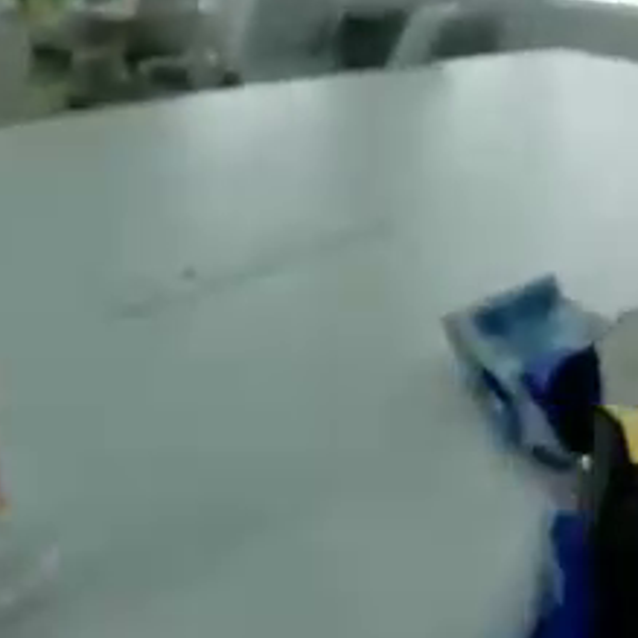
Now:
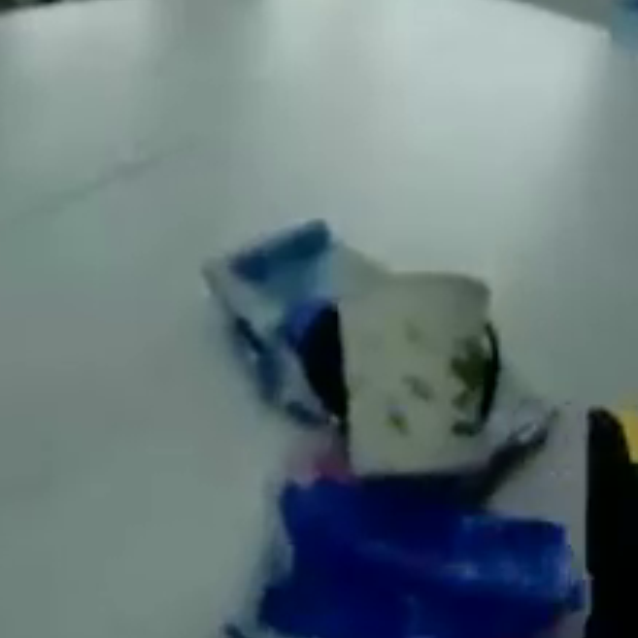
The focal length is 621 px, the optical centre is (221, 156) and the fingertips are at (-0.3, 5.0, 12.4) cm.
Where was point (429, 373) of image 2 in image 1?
out of view
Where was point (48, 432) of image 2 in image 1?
[290, 479]
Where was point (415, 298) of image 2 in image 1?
out of view
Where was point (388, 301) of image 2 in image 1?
out of view
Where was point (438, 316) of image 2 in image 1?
out of view
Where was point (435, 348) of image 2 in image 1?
out of view
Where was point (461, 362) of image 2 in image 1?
out of view
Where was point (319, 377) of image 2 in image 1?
[563, 421]
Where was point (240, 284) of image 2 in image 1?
[480, 337]
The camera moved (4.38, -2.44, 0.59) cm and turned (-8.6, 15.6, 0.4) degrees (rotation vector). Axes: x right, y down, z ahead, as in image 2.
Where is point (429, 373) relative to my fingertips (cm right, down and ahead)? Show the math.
In image 1: out of view, so can't triangulate
Estimated depth ~ 22.0 cm
Right of the camera ~ 8.0 cm
Down from the camera ~ 8.4 cm
From the fingertips = (right, down, depth) - fingertips = (8.0, 8.4, 22.0) - (-0.3, 5.0, 12.4) = (8.3, 3.4, 9.6) cm
Between the fingers? no
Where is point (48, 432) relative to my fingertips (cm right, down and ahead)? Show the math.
In image 1: (290, 479)
Lens distortion: too large to triangulate
Estimated depth ~ 27.4 cm
Right of the camera ~ -8.5 cm
Down from the camera ~ 13.5 cm
From the fingertips = (right, down, depth) - fingertips = (-8.5, 13.5, 27.4) - (-0.3, 5.0, 12.4) = (-8.2, 8.5, 15.0) cm
Between the fingers? no
